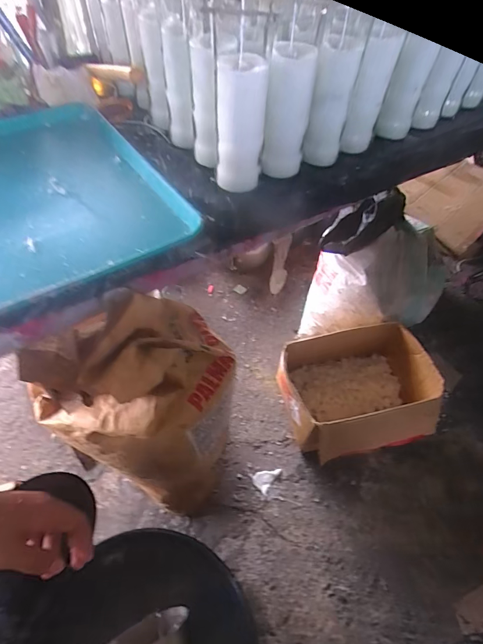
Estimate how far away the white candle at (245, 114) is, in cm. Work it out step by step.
Edge pixels: (243, 53), (242, 193)
Physical size: about 19.9 cm
Apparent size = sqrt((243 - 242)^2 + (193 - 53)^2) = 140 px
Focal length: about 360 px
Distance = focal length * physical size / apparent size = 360 * 19.9 / 140 = 51.2 cm
